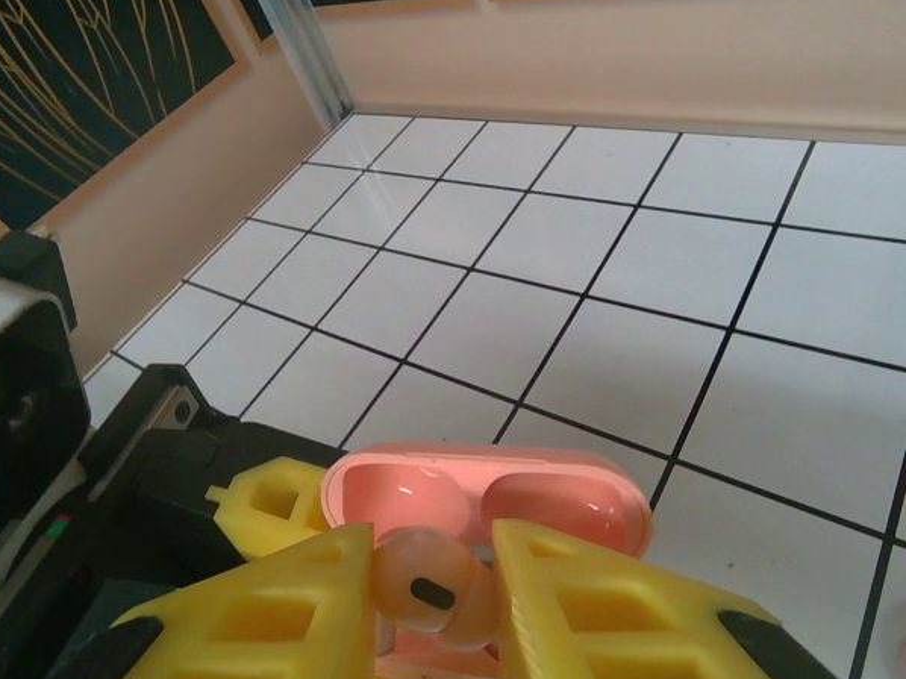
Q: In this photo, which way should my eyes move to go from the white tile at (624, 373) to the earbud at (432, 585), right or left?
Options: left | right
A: left
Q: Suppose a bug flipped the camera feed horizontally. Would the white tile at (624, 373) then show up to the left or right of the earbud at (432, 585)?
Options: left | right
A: left
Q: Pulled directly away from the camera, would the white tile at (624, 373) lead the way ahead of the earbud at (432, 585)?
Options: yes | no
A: yes
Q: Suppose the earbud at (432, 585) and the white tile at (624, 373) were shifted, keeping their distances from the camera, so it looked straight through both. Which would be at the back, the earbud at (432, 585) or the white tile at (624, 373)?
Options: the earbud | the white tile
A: the white tile
